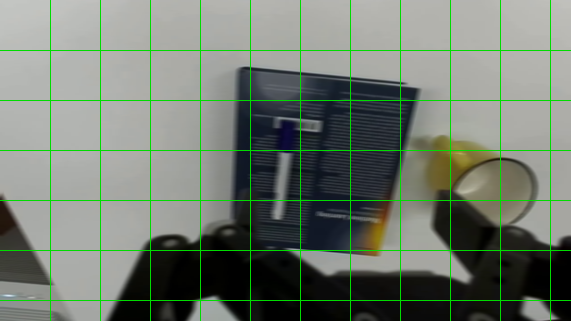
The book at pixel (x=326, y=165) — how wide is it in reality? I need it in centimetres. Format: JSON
{"estimate_cm": 21.0}

